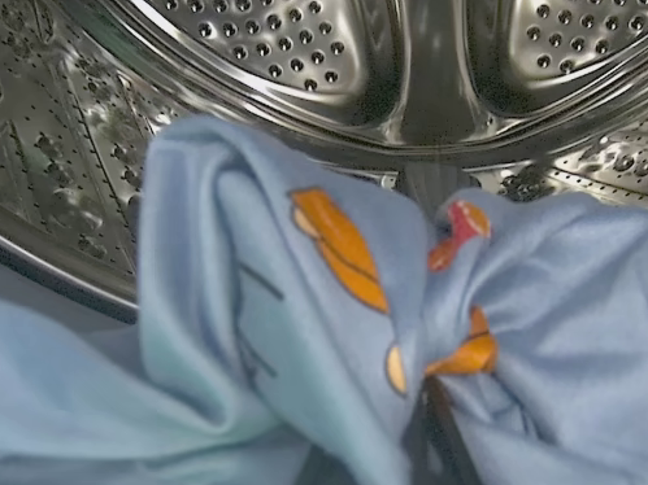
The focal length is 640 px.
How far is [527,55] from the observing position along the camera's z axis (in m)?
0.40

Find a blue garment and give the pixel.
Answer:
(225, 372)

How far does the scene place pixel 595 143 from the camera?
0.41 metres

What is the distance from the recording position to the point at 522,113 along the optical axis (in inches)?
16.84

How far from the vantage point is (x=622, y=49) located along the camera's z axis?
387 millimetres
